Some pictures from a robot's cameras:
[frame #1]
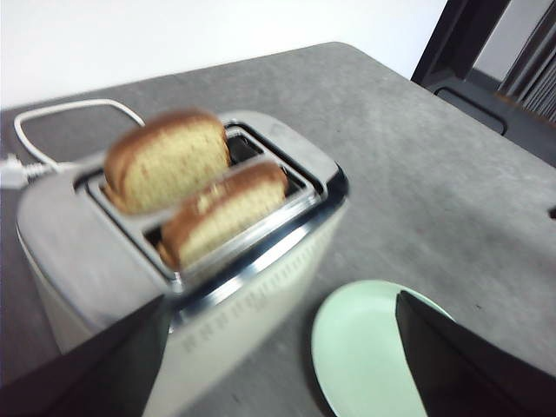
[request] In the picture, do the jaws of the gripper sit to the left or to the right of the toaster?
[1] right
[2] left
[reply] [1]
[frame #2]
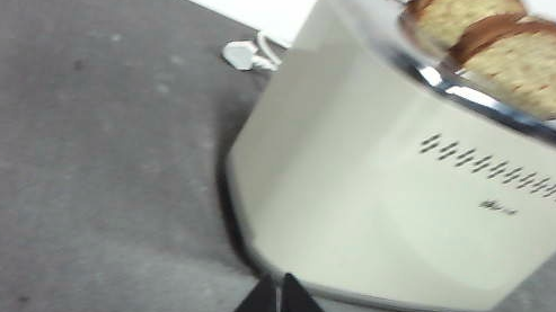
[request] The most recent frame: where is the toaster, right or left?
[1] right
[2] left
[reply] [1]
